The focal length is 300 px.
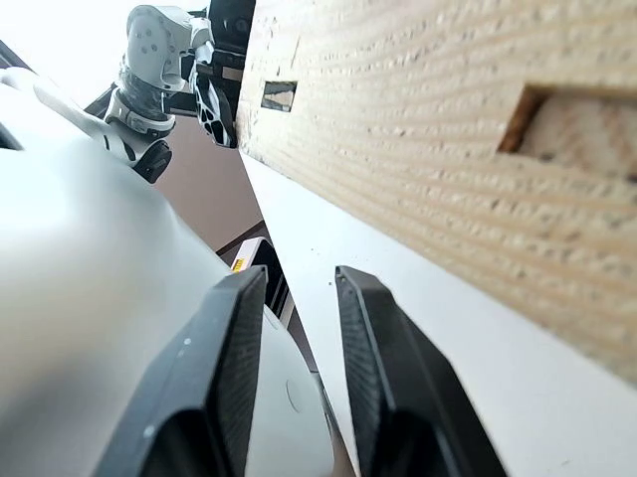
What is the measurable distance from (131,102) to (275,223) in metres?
0.25

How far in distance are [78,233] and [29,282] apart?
3.2 centimetres

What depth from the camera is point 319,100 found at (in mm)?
117

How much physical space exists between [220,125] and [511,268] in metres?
0.22

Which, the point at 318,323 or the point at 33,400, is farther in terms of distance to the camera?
the point at 318,323

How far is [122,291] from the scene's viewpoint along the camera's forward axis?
13.0 cm

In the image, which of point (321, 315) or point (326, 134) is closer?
point (326, 134)

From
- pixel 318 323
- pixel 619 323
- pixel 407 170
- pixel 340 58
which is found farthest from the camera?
pixel 318 323

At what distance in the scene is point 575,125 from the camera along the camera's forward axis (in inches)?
2.31

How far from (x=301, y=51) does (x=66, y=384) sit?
0.501 ft

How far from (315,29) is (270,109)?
45 millimetres

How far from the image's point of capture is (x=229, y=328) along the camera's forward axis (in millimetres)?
68

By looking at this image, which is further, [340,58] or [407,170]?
[340,58]

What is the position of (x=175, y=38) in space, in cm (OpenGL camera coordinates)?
(-12.0, 19.5, -26.9)

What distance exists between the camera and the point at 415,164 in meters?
0.08

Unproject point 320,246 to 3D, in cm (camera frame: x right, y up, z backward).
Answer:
(1.4, 1.3, -41.2)

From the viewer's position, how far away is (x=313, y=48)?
12.1 cm

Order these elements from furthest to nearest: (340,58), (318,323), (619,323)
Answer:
1. (318,323)
2. (340,58)
3. (619,323)

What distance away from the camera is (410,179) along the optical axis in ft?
0.27

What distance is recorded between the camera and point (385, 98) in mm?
89

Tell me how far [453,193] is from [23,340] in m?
0.13

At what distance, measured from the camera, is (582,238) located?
54mm

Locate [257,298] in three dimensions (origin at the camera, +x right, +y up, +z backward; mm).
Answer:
(-17, -13, -94)
